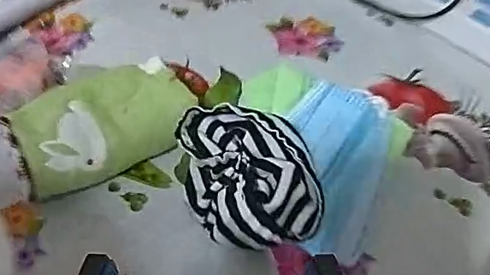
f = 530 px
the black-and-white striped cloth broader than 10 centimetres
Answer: no
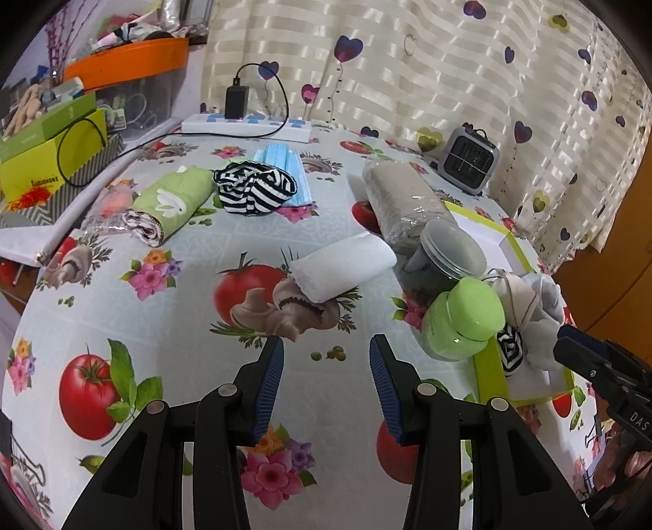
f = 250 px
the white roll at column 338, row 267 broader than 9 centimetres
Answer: no
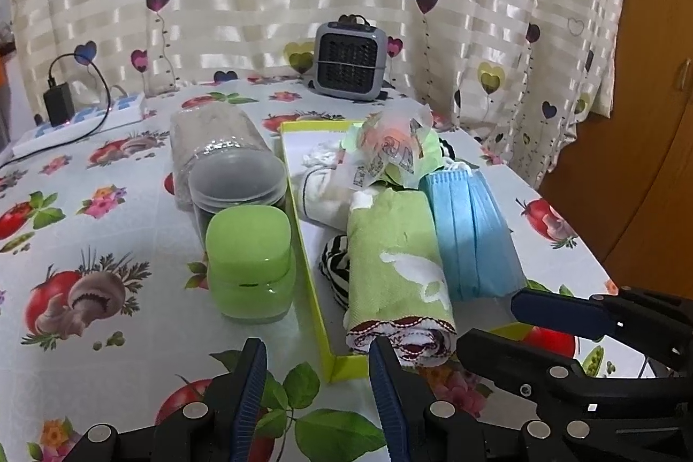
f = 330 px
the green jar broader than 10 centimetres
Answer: no
